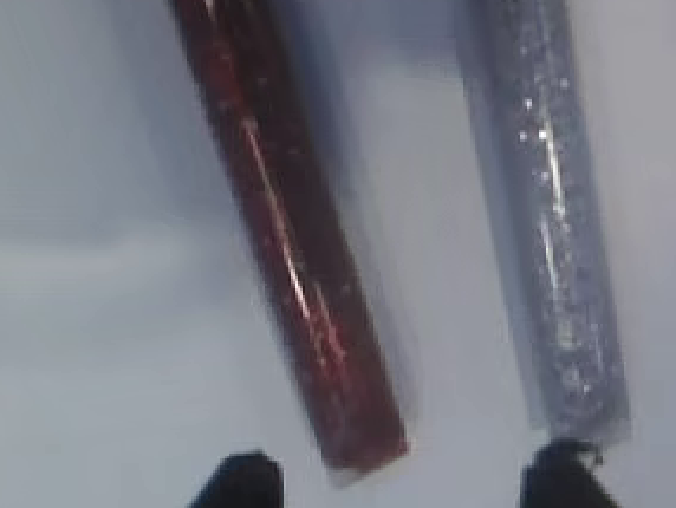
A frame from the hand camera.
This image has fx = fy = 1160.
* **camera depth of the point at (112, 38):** 169 mm.
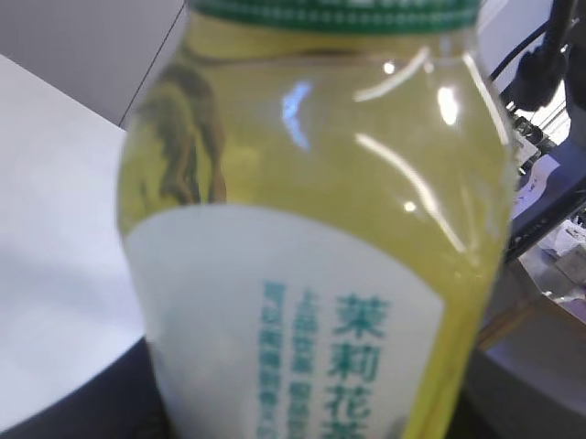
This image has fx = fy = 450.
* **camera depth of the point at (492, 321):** 1167 mm.
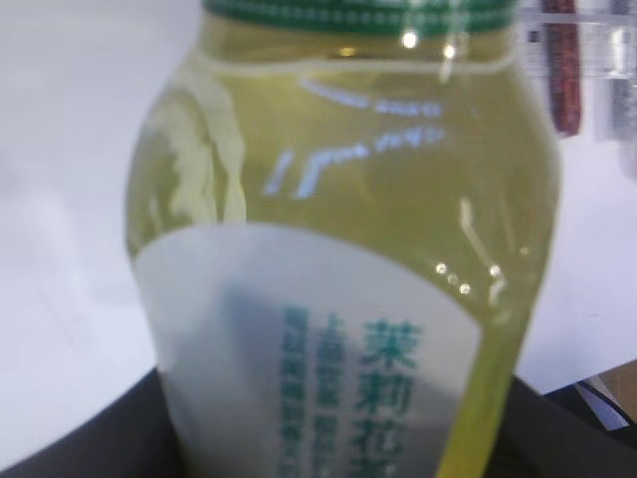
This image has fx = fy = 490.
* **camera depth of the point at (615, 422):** 512 mm.
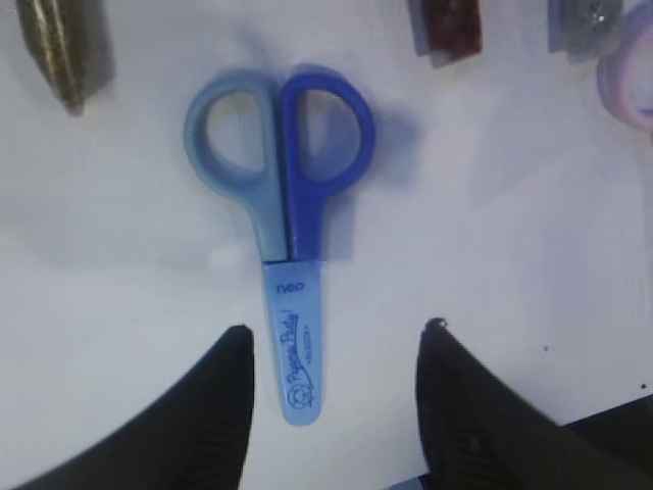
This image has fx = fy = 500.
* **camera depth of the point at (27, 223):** 148 mm.
